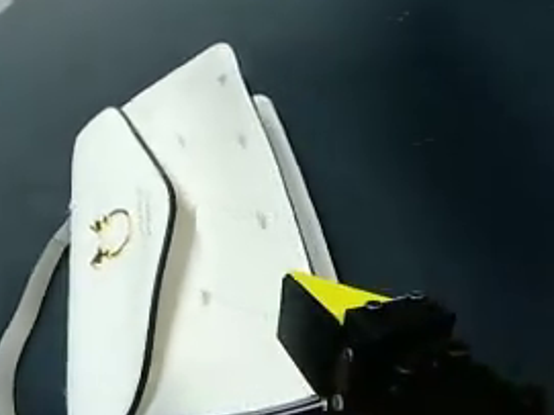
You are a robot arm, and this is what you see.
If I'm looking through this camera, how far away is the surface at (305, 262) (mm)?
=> 172 millimetres.
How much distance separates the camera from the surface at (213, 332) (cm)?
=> Around 17.1 centimetres.
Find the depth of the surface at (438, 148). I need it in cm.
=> Close to 23.9 centimetres.
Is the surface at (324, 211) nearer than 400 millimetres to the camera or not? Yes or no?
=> yes
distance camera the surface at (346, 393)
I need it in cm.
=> The depth is 8.7 centimetres.
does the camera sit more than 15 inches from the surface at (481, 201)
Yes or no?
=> no
